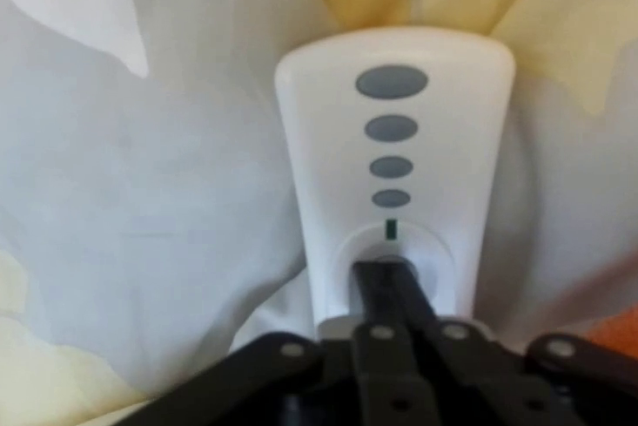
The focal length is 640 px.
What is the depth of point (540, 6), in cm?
15.2
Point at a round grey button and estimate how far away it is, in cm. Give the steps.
Pixel: (391, 81)
Edge pixels: (356, 81), (427, 81)
Size in pixels = 427 - 356 = 71 px
Physical size ≈ 1.6 cm
Depth = focal length * physical size / size in pixels = 640 * 1.6 / 71 = 14.4 cm
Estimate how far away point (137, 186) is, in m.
0.205
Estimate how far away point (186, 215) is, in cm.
20.4
